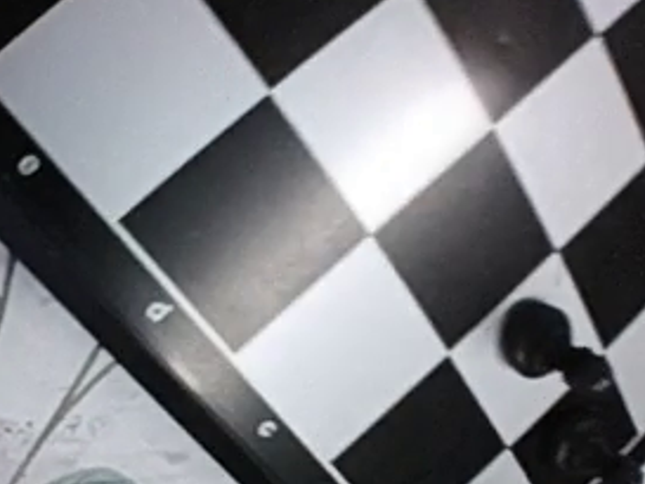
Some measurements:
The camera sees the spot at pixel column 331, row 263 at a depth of 14 cm.
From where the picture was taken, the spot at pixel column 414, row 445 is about 16 cm away.
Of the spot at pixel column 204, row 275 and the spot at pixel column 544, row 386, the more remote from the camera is the spot at pixel column 544, row 386.
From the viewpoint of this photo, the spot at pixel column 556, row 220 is 16 cm away.
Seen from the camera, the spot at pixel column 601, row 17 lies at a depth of 15 cm.
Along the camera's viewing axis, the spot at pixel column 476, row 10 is 14 cm out.
